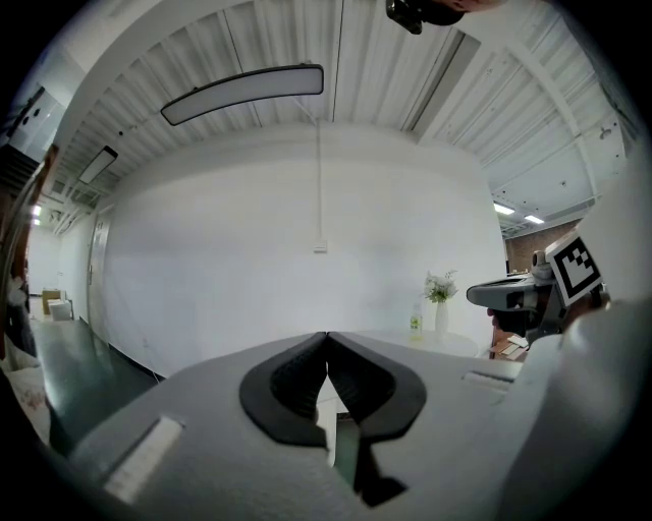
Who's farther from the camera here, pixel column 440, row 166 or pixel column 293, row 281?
Comparing pixel column 293, row 281 and pixel column 440, row 166, the more distant object is pixel column 440, row 166.
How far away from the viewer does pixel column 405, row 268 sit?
The camera is separated from pixel column 405, row 268 by 103.8 cm.
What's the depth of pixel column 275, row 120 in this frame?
Pixel column 275, row 120 is at a depth of 117.2 cm.
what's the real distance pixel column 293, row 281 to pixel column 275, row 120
The 3D distance between pixel column 293, row 281 and pixel column 275, row 120 comes to 156.1 cm.
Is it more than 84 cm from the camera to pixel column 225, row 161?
yes
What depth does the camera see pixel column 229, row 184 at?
The z-distance from the camera to pixel column 229, row 184 is 109.6 cm.
